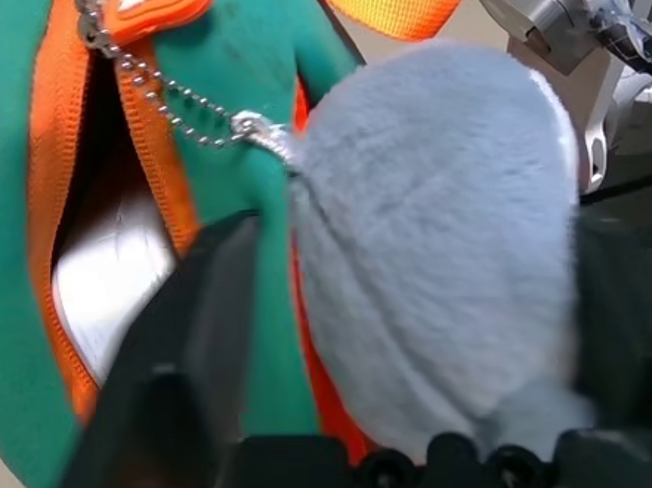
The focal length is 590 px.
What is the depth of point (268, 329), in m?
0.105
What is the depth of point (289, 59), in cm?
11.8
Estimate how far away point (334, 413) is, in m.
0.108
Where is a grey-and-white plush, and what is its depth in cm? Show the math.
Pixel: (438, 231)
Edges: (300, 259), (573, 243)
Apparent span = √((573 − 300)² + (259 − 243)²) = 273 px
Actual span ≈ 4.8 cm
Distance from the camera = focal length × actual span / apparent span = 590 × 4.8 / 273 = 10.4 cm
